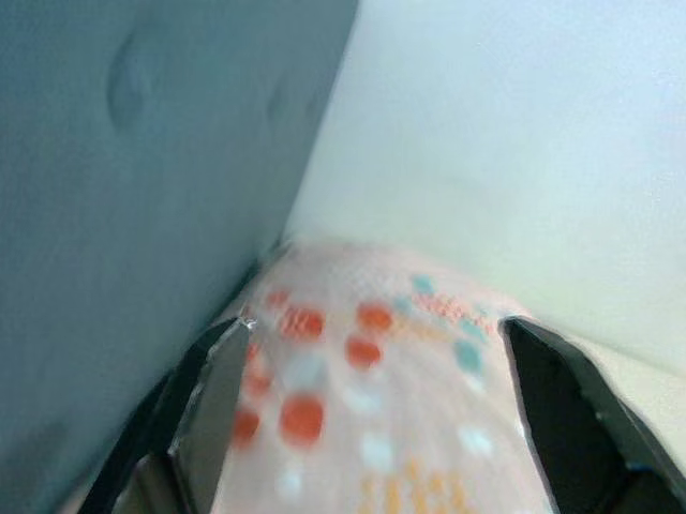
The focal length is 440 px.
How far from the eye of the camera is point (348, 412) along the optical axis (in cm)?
22.4

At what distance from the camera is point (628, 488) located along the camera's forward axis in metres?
0.07

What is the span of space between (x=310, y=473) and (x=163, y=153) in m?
0.14

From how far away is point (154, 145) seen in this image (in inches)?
6.13

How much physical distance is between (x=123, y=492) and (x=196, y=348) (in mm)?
31

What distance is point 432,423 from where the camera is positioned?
22.6 centimetres

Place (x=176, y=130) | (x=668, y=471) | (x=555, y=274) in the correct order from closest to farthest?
(x=668, y=471), (x=176, y=130), (x=555, y=274)

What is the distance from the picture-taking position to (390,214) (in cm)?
84.3

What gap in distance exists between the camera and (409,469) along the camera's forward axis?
201mm

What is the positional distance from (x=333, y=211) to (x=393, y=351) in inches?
23.13

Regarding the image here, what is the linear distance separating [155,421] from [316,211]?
30.92 inches

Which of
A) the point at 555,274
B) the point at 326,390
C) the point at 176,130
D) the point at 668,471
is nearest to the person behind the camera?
the point at 668,471

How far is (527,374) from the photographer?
102 mm

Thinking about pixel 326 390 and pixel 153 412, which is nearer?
pixel 153 412

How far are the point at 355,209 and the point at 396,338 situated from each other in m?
0.57

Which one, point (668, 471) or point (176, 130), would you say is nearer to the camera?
point (668, 471)

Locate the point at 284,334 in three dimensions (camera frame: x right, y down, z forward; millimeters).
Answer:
(-40, 52, 285)

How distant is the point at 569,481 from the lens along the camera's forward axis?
0.266 feet

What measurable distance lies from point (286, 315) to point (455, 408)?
0.423ft

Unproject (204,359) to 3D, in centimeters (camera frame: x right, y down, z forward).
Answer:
(-2.7, 2.0, 8.5)

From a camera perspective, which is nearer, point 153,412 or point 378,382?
point 153,412

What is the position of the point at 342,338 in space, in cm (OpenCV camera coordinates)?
(-0.2, 5.4, 28.4)

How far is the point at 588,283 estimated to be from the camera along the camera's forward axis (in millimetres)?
859
